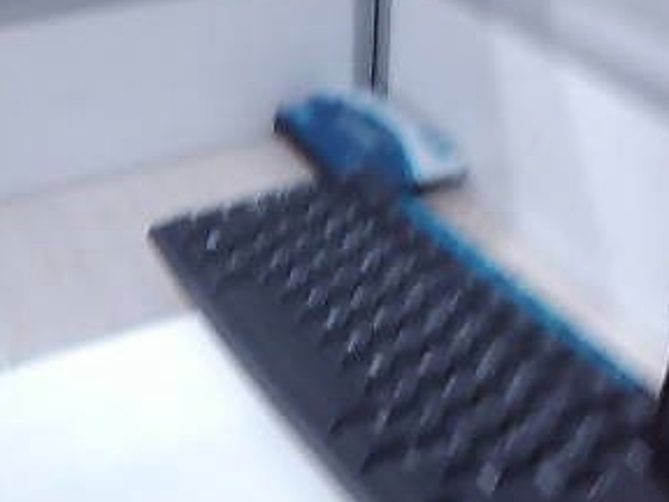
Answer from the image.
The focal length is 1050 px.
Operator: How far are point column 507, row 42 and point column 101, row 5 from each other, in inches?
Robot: 10 inches
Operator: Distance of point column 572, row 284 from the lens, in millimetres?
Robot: 655 millimetres
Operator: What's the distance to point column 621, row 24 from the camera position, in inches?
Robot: 23 inches
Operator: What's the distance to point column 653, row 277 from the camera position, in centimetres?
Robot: 59 centimetres
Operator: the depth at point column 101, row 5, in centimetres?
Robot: 70 centimetres
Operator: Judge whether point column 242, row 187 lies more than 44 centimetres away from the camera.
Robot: Yep
